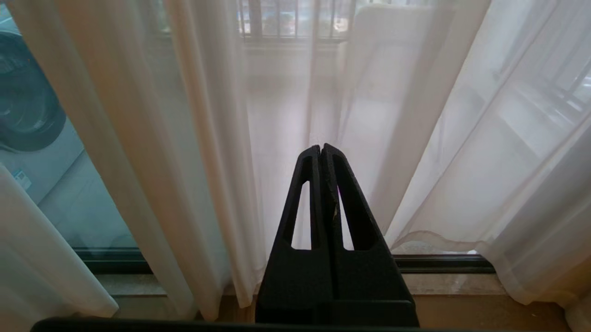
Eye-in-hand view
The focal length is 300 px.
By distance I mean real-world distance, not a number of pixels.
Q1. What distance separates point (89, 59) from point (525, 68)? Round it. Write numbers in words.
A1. thirty-one inches

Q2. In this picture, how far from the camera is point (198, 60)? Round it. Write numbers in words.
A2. eighteen inches

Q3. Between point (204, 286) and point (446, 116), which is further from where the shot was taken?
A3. point (204, 286)

